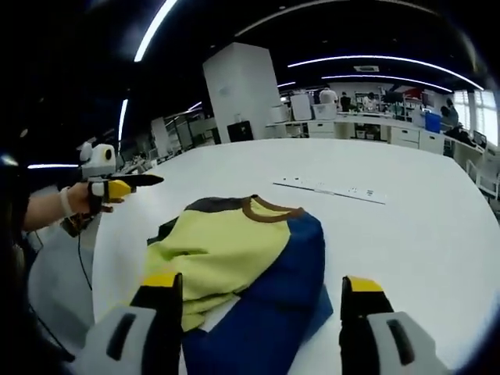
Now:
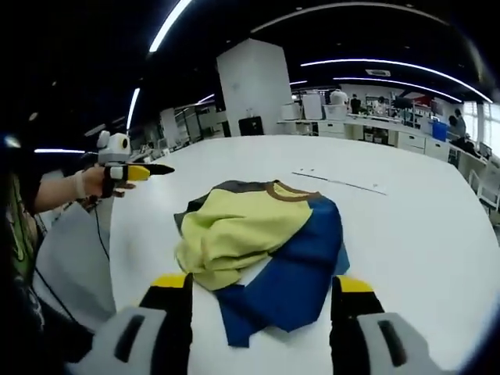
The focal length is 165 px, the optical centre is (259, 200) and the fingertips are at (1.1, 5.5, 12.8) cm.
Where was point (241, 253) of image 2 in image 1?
[202, 295]
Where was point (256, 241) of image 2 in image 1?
[218, 281]
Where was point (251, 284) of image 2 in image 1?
[215, 330]
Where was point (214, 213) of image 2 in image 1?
[178, 245]
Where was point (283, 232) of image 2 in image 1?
[254, 266]
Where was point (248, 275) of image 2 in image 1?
[212, 318]
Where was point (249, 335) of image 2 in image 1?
out of view
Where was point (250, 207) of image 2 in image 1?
[221, 233]
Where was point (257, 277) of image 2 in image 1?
[221, 322]
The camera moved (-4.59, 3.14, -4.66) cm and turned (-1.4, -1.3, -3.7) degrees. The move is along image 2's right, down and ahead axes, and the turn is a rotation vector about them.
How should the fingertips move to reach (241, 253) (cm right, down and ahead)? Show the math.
In image 1: (202, 295)
Lens distortion: too large to triangulate
Estimated depth ≈ 21.4 cm
Right of the camera ≈ -2.4 cm
Down from the camera ≈ 7.2 cm
Offset = (right, down, depth) - fingertips = (-2.4, 7.2, 21.4) - (1.1, 5.5, 12.8) = (-3.5, 1.7, 8.6) cm
Is that point where the fingertips would close? no
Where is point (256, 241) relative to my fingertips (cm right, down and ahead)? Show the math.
In image 1: (218, 281)
Lens distortion: too large to triangulate
Estimated depth ≈ 22.2 cm
Right of the camera = (x - centre x) × depth / focal length = (256 - 259) × 22.2 / 165 = -0.4 cm
Down from the camera = (y - centre y) × depth / focal length = (241 - 200) × 22.2 / 165 = 5.5 cm
Offset = (right, down, depth) - fingertips = (-0.4, 5.5, 22.2) - (1.1, 5.5, 12.8) = (-1.5, 0.0, 9.4) cm
Is that point where the fingertips would close? no
